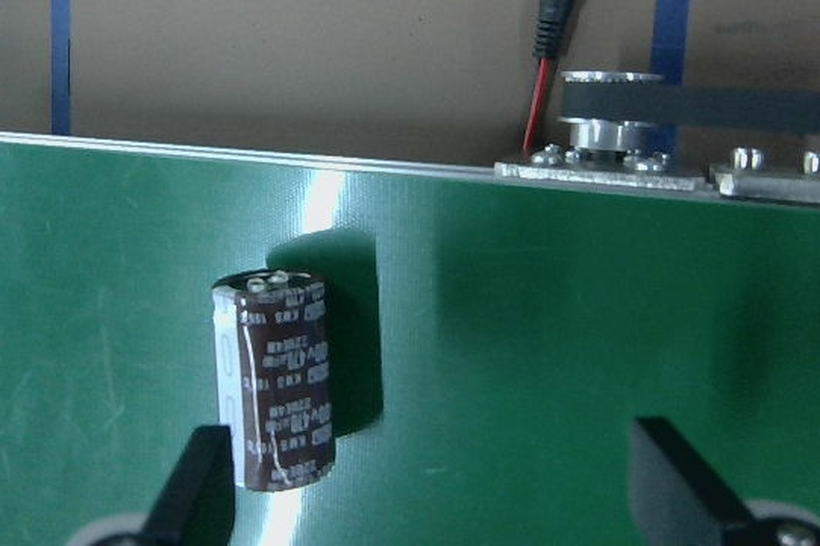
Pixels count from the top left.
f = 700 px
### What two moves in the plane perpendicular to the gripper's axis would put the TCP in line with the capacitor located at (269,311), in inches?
1.5 inches left and 1.0 inches up

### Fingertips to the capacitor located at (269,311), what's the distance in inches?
~1.9 inches

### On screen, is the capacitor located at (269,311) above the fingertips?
yes

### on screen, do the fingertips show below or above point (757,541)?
above

